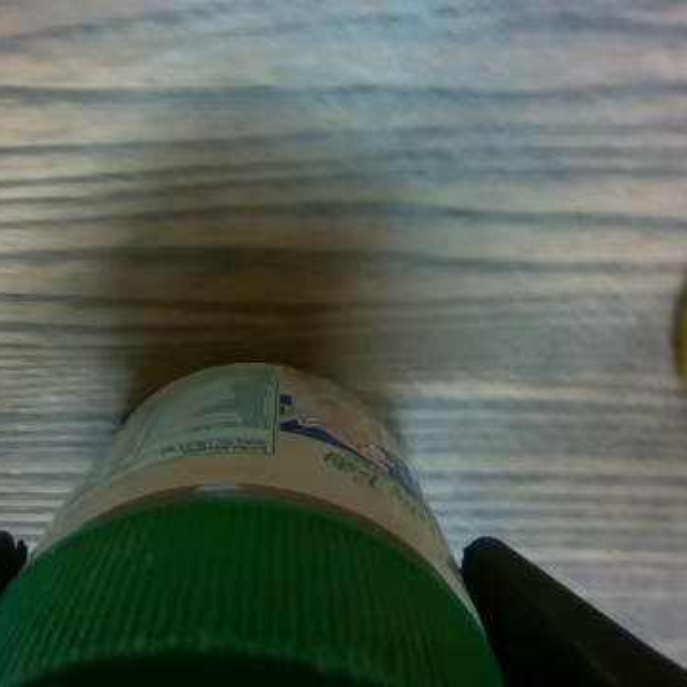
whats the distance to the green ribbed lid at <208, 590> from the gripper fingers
approx 4.0 centimeters
